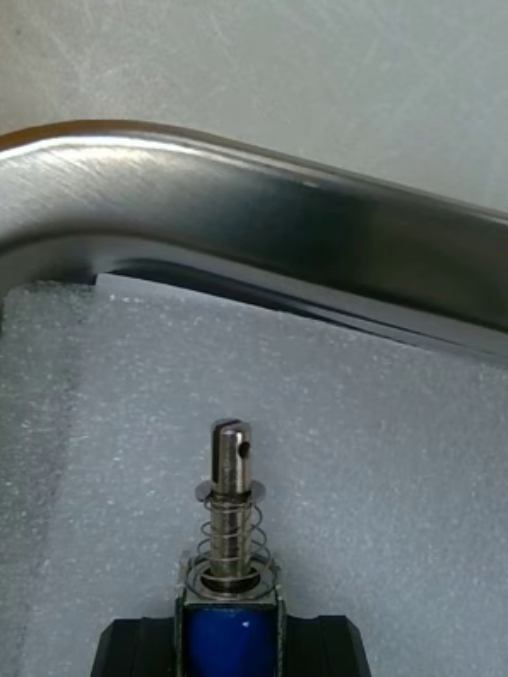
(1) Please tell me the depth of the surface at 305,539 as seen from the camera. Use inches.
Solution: 4 inches
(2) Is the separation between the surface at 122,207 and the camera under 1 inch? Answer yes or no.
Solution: no
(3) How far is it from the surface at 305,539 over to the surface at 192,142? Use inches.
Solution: 3 inches
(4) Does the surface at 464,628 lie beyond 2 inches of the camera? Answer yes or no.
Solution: yes
